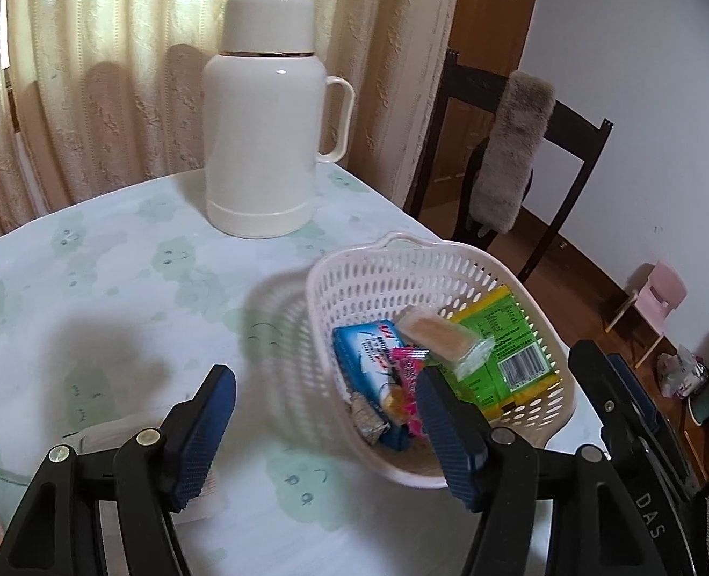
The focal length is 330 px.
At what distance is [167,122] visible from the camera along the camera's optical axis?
637 millimetres

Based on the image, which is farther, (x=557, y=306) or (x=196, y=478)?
(x=557, y=306)

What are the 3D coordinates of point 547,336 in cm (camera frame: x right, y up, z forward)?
(13.6, -3.4, 20.3)

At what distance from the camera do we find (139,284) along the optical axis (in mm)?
251

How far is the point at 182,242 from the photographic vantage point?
300 mm

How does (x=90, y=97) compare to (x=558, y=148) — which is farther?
(x=558, y=148)

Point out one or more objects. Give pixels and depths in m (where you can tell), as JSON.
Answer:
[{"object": "white wrapper", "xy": [113, 436], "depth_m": 0.158}, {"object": "silver-wrapped cookie pack", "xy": [368, 422]}, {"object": "white thermos jug", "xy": [269, 124], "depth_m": 0.252}, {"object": "green packet", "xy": [505, 344], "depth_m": 0.210}, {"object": "white plastic basket", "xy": [371, 269], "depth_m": 0.238}, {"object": "pink wrapper", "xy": [406, 366], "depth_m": 0.209}]

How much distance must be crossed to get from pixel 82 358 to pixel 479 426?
26.6 cm

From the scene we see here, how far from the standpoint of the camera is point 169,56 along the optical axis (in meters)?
0.55

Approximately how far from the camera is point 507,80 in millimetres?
544

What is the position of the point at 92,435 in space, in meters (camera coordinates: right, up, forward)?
(-0.171, -0.100, 0.152)

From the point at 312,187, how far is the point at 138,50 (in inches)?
22.48

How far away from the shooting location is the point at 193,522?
139mm

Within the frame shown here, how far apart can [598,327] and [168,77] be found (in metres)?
2.22

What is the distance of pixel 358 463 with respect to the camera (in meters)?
0.19

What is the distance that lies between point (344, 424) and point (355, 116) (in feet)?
3.68

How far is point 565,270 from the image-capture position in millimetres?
1843

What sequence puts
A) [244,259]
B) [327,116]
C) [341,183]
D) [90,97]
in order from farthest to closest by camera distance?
1. [327,116]
2. [90,97]
3. [341,183]
4. [244,259]
